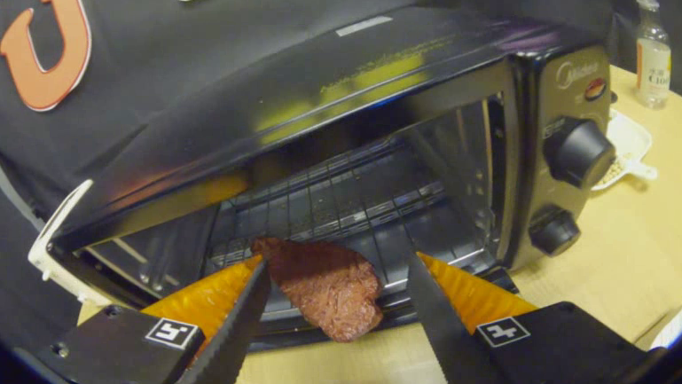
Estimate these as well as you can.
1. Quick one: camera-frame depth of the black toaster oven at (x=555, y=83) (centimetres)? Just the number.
7.6
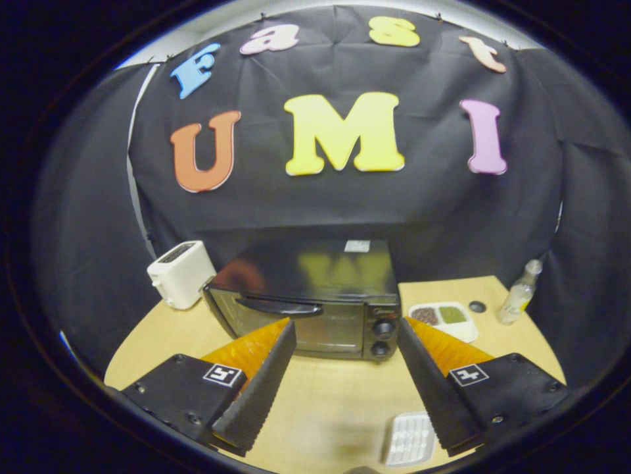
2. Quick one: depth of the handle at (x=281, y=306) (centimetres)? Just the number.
28.9
